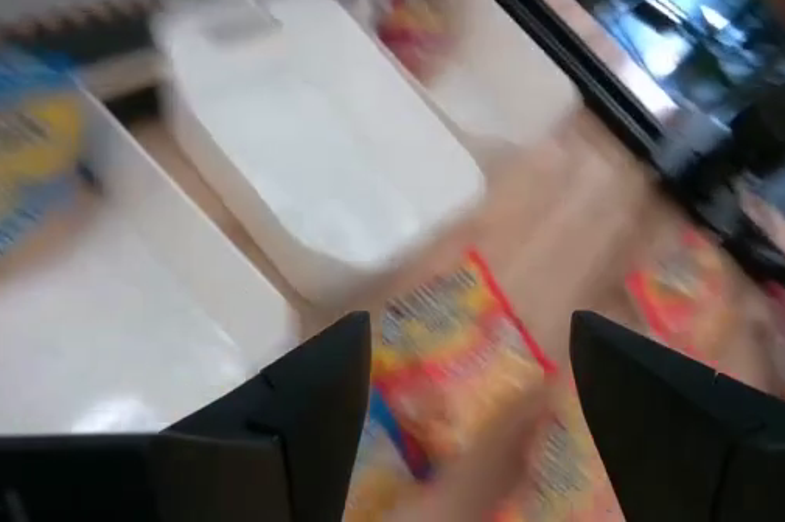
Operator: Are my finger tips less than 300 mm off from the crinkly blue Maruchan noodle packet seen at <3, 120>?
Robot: Yes
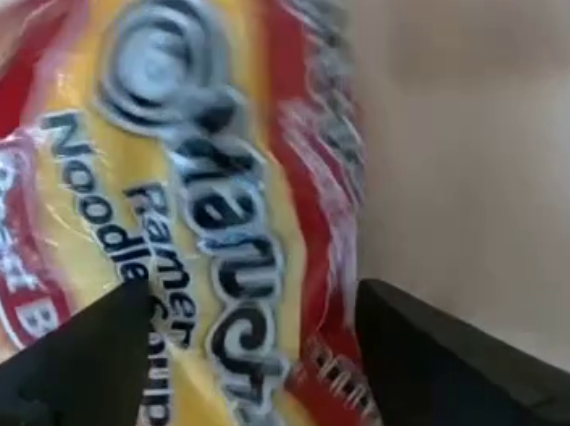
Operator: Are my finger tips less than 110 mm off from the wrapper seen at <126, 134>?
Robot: Yes
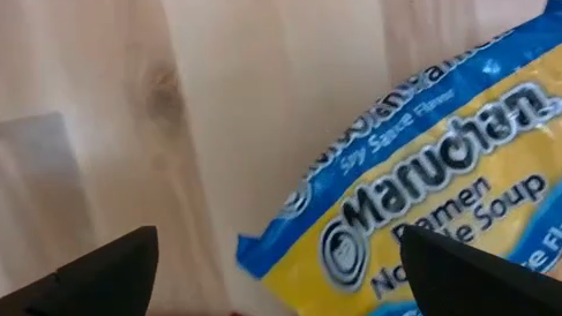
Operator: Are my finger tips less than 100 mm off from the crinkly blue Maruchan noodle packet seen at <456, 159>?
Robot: Yes
